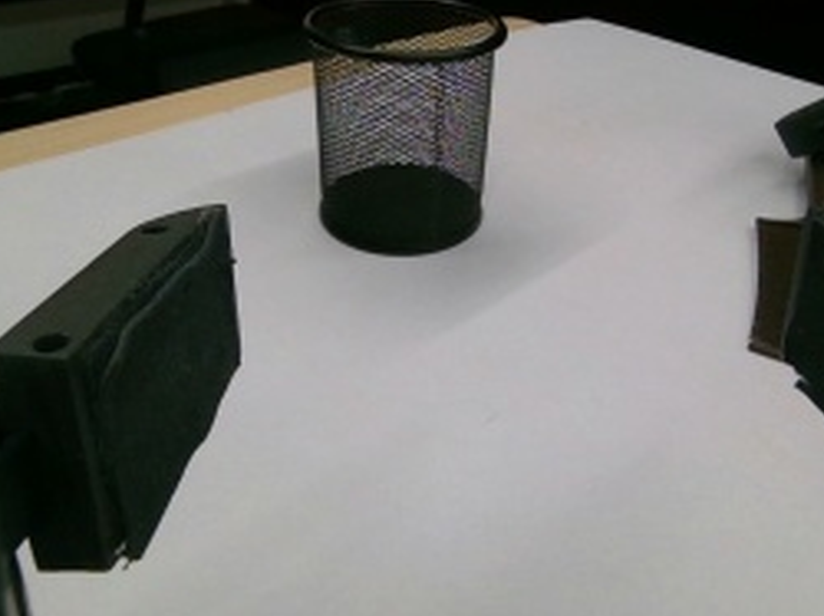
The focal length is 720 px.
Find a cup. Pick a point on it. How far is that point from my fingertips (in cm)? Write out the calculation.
Where the fingertips would meet: pixel (531, 259), depth: about 11.2 cm
Cup: pixel (387, 186), depth: about 32.0 cm
Forward = object depth - fingertip depth = 32.0 - 11.2 = 20.8 cm
Right of the fingertips: about -4.6 cm
Down from the fingertips: about -2.9 cm
Straight-line distance = sqrt(forward^2 + right^2 + down^2) = sqrt(20.8^2 + (-4.6)^2 + (-2.9)^2) = 21.5 cm
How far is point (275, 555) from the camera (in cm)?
20.7
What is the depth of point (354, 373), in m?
0.272
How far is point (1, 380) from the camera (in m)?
0.065
